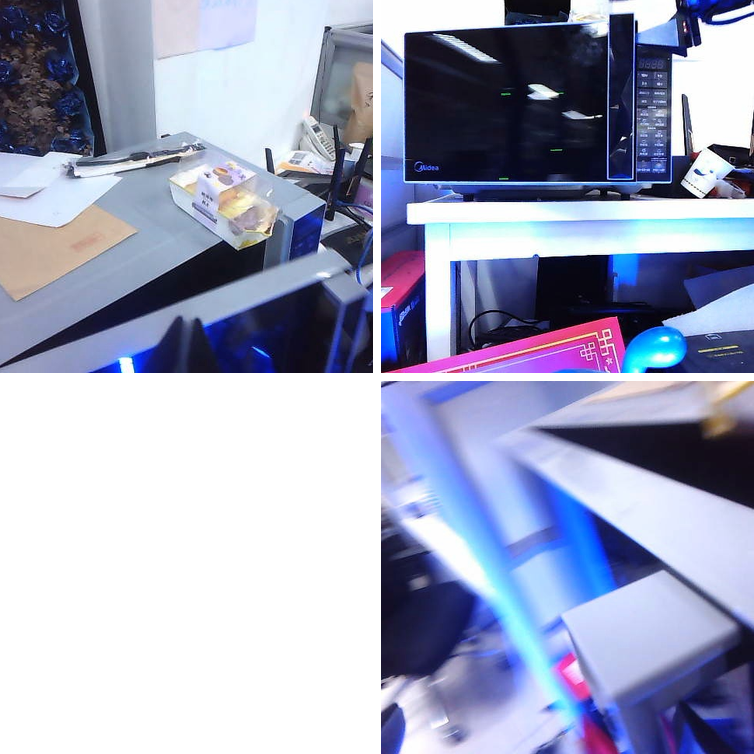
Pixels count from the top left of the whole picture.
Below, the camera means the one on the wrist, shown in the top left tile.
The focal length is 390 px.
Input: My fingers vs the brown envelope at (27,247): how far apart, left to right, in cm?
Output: To be in line with the brown envelope at (27,247), the fingertips should slide 20.9 centimetres left.
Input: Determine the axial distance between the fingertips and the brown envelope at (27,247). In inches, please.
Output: Moving straight along its axis, the tool tip reaches the level of the brown envelope at (27,247) after 10.5 inches.
